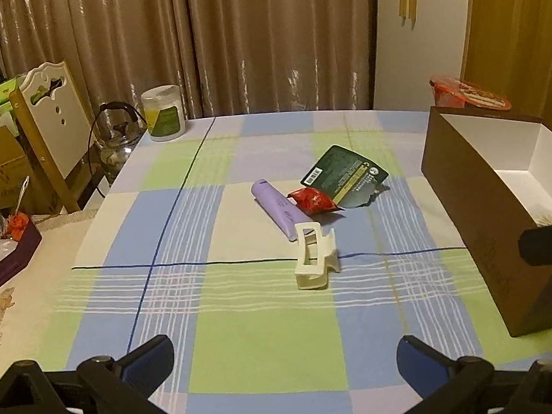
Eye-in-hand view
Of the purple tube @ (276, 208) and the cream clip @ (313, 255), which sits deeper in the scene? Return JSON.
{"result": "purple tube"}
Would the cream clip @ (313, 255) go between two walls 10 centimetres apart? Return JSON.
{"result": true}
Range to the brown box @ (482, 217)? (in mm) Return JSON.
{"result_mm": 378}
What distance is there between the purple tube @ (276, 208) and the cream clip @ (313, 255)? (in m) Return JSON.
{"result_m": 0.11}
